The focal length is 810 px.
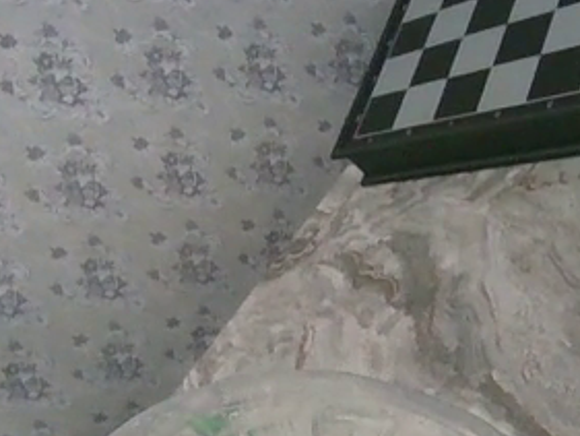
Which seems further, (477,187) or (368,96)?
(368,96)

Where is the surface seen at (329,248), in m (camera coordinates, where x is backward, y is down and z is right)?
(-0.672, 0.027, 0.033)

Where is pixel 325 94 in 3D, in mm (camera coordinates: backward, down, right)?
(-754, -111, 32)

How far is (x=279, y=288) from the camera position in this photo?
69.2 centimetres

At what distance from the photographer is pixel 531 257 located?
0.52m

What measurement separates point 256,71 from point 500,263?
29.6 centimetres

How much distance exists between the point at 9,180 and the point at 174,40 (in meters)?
0.17

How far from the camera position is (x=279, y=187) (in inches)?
30.02

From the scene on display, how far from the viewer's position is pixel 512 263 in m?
0.53

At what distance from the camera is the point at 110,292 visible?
0.72 metres

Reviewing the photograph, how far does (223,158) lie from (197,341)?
0.592ft

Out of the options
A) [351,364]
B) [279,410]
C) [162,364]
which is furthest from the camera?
[162,364]

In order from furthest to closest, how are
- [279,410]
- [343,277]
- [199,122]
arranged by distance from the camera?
[199,122], [343,277], [279,410]

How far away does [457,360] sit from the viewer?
0.51 m

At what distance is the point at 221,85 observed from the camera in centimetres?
71.0

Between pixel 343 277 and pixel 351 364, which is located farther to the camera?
pixel 343 277

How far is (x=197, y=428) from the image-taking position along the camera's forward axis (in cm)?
10.5

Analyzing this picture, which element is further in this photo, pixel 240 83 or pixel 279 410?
pixel 240 83

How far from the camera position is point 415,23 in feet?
2.27

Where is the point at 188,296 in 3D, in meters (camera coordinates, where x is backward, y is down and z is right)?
(-0.756, 0.074, -0.095)

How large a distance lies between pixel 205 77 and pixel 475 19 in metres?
0.23

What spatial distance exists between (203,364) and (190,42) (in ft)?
0.90

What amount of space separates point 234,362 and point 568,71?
0.35 meters
